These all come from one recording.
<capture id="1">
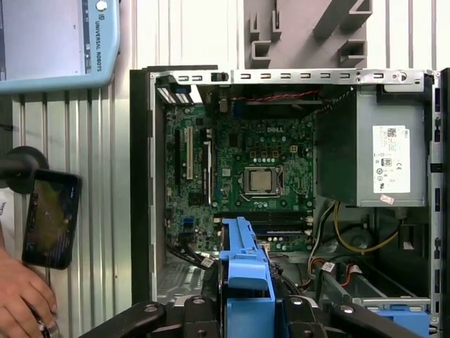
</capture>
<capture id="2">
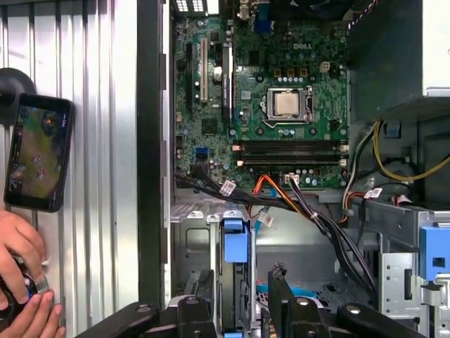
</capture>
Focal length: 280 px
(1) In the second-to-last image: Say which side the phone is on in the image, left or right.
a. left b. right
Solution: a
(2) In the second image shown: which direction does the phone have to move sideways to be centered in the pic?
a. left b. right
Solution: b
